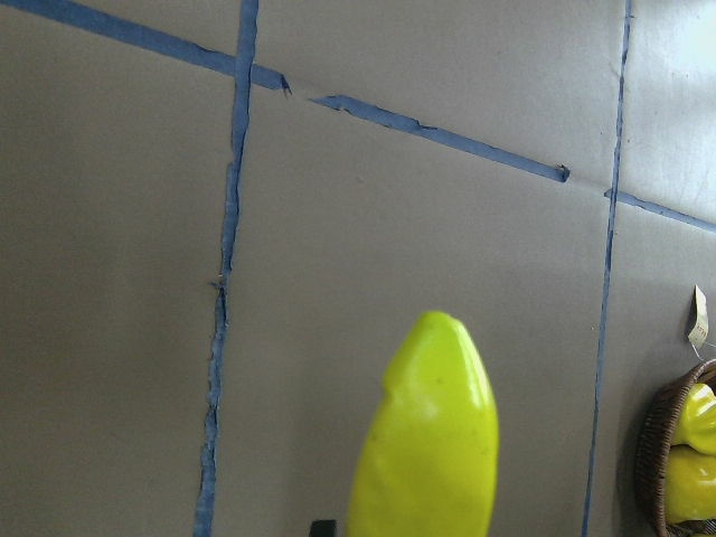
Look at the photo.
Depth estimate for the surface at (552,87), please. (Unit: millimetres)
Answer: 433 millimetres
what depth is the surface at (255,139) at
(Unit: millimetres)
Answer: 270 millimetres
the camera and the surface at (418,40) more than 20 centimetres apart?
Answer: Yes
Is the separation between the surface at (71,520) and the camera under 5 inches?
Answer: No
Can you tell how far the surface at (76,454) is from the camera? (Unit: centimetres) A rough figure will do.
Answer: 23 centimetres
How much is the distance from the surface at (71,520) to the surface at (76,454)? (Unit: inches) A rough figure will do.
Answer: 1 inch
